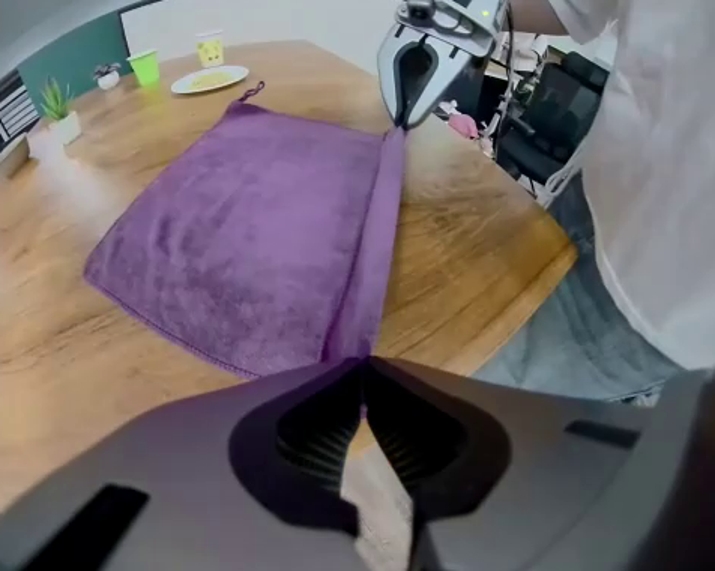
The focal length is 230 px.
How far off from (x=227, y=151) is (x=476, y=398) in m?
0.289

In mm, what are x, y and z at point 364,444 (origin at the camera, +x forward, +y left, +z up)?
(123, -4, -94)

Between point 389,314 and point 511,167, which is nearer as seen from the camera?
point 389,314

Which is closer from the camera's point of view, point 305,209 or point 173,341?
point 173,341

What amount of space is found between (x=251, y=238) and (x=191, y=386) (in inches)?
4.31

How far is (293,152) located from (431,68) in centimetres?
17.1

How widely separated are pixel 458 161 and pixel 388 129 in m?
0.105

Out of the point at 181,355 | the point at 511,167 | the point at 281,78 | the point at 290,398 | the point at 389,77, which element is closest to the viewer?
the point at 290,398

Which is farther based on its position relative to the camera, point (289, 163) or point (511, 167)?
point (511, 167)

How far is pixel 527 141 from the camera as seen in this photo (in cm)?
110.2

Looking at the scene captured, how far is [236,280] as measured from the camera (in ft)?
0.477

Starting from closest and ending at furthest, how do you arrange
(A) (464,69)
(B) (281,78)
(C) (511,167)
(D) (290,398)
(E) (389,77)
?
1. (D) (290,398)
2. (A) (464,69)
3. (E) (389,77)
4. (B) (281,78)
5. (C) (511,167)

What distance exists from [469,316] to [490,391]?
9.8 cm

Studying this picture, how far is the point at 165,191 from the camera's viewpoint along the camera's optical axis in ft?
0.548

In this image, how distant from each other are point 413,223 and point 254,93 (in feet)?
1.125

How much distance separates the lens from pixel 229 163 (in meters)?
0.191

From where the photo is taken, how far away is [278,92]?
0.278m

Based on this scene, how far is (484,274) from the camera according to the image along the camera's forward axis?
0.586ft

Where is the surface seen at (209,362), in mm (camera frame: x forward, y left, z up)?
(123, 89, -49)

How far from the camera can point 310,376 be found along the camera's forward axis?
0.308 feet

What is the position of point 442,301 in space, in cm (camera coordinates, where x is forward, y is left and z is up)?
(16.3, -6.3, -1.3)

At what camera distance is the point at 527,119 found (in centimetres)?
102.4

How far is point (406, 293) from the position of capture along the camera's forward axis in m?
0.162
